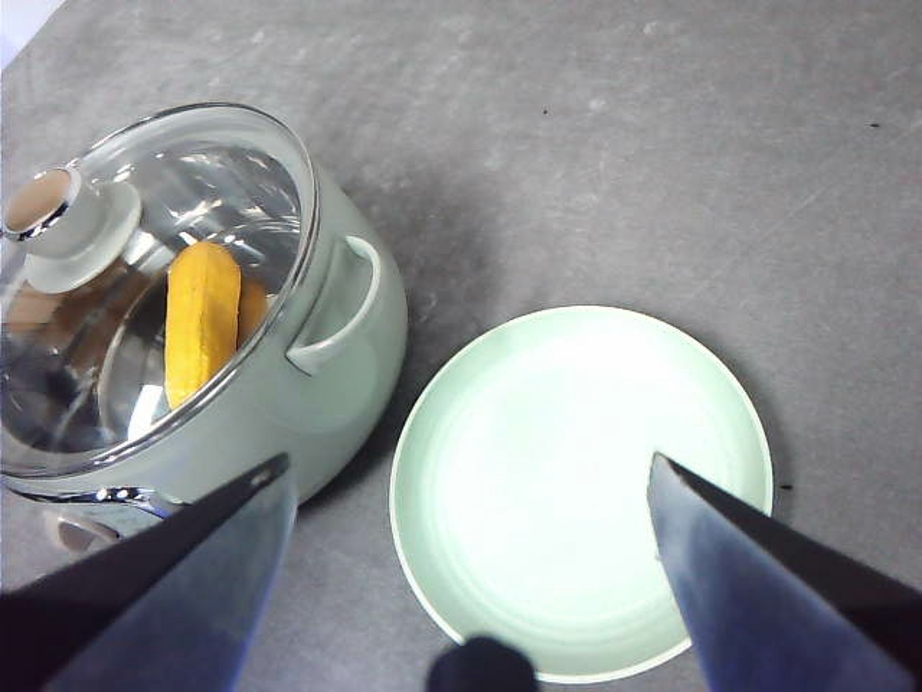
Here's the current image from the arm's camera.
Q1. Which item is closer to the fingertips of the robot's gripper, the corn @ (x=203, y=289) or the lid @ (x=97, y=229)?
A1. the lid

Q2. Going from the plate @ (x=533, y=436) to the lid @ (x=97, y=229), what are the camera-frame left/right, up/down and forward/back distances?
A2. left 8.8 inches, up 4.4 inches, back 2.2 inches

